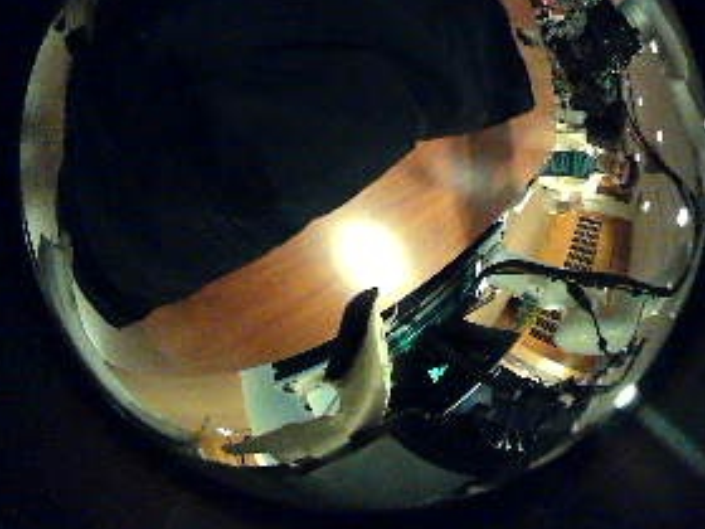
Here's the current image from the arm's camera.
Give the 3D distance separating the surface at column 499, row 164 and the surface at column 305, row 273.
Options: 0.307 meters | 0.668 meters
0.307 meters
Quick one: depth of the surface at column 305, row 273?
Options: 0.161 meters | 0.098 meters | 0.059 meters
0.161 meters
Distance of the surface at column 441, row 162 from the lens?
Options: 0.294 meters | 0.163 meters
0.163 meters
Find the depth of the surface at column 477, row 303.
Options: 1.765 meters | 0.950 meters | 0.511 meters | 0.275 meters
0.511 meters
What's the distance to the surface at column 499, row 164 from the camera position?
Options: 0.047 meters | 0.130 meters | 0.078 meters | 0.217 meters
0.217 meters
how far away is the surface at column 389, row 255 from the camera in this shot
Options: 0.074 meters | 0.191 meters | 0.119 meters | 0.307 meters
0.191 meters
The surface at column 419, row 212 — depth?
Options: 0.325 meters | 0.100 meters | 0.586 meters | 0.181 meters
0.181 meters
